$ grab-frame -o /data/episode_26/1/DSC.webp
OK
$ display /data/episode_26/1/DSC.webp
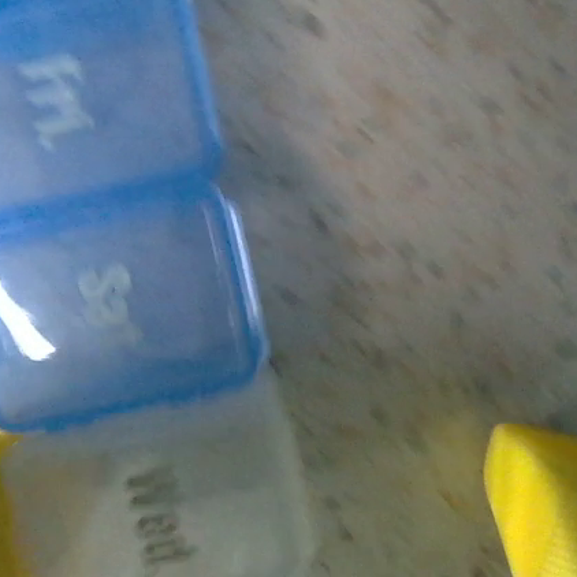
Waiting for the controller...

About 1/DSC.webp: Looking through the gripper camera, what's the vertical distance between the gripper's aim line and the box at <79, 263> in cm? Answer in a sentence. Looking through the wrist camera, the vertical separation between the gripper's forward line and the box at <79, 263> is 3.8 cm up.
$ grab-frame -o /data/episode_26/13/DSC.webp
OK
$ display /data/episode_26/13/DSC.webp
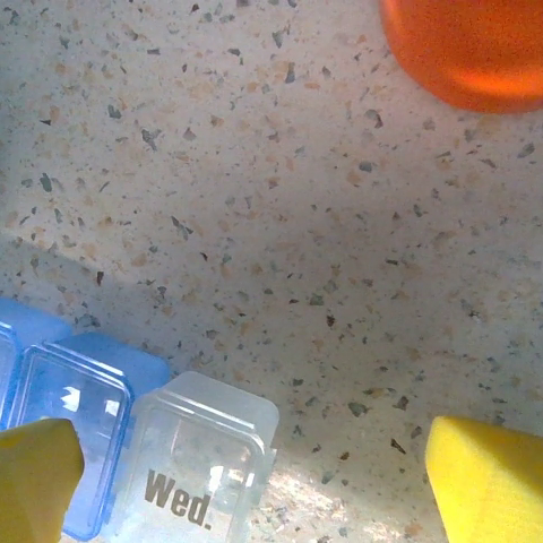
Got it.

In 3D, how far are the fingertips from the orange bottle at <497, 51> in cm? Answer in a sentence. The gap from the gripper tips to the orange bottle at <497, 51> is around 8.8 cm.
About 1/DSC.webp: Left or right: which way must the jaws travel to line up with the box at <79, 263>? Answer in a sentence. Compared with the jaws, the box at <79, 263> is off to the left.
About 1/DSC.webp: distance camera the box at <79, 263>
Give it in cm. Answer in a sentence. The camera sees the box at <79, 263> at a depth of 7.6 cm.
